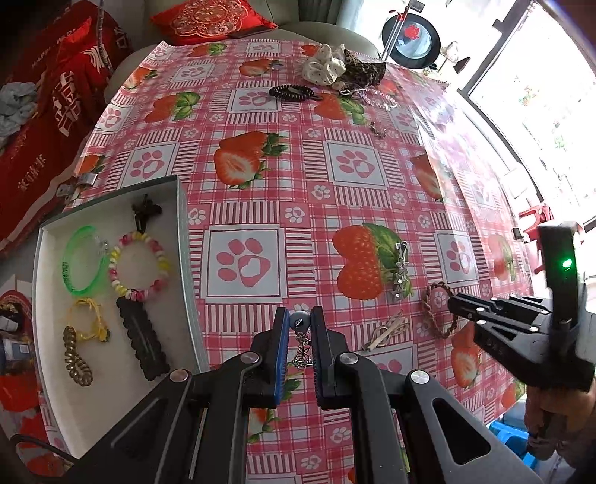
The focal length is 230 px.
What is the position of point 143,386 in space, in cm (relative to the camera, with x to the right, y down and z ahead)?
(-13.9, 11.7, 14.4)

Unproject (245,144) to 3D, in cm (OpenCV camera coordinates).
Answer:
(-6.5, -13.1, 24.5)

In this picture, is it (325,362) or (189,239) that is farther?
(189,239)

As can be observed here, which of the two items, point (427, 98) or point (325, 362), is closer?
point (325, 362)

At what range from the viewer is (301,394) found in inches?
6.82

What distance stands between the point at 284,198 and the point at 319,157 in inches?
2.90

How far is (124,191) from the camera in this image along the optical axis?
171 mm

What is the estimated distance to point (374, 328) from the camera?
201 mm

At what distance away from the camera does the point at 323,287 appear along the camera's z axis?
0.206 meters

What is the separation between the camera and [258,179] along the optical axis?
9.10 inches

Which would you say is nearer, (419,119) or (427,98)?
(419,119)

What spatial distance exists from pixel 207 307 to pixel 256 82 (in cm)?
34.7

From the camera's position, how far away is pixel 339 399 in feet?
0.218

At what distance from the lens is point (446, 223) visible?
25.6 centimetres

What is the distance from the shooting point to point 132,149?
22.3 centimetres

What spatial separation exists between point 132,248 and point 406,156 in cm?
35.9

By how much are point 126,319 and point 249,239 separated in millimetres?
140

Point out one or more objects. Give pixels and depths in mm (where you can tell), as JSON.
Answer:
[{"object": "silver chain", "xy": [303, 350]}, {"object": "strawberry tablecloth", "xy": [298, 167], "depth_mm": 245}, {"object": "white tray", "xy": [182, 238], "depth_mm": 174}, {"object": "grey bead", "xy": [298, 320], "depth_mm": 121}]
